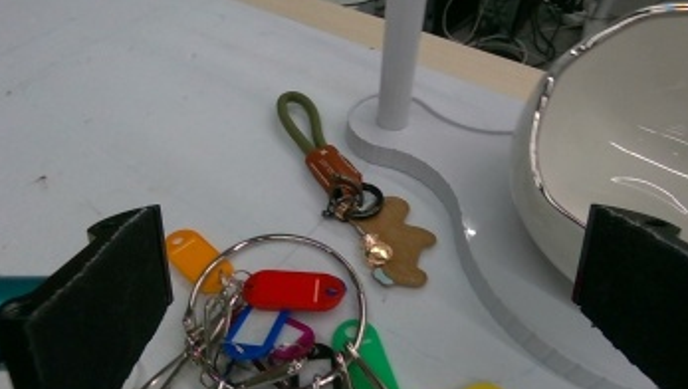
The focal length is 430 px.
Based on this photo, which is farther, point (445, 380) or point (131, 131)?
point (131, 131)

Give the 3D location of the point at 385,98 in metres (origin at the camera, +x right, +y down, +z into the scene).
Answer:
(0.025, -0.058, 0.263)

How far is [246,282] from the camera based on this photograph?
8.06 inches

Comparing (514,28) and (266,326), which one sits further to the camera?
(514,28)

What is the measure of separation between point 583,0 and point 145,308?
2025 mm

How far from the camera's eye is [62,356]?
2.18 inches

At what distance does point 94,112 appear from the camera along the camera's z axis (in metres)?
0.31

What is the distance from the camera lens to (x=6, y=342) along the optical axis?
0.165 feet

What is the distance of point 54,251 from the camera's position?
9.04 inches

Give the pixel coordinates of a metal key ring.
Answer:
[276,310]

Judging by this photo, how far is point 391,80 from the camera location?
25.2cm

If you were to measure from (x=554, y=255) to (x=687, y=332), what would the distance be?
116 mm

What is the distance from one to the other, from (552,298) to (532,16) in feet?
5.60

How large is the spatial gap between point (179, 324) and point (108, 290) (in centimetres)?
15.1

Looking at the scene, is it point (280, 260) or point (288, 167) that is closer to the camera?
point (280, 260)

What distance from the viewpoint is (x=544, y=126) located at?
0.618 ft

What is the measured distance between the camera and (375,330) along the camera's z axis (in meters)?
0.20

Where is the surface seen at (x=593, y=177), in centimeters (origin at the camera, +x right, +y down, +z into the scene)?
(12.2, -0.8, 21.6)

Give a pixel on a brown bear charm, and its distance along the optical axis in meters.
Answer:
(401, 241), 0.232 meters
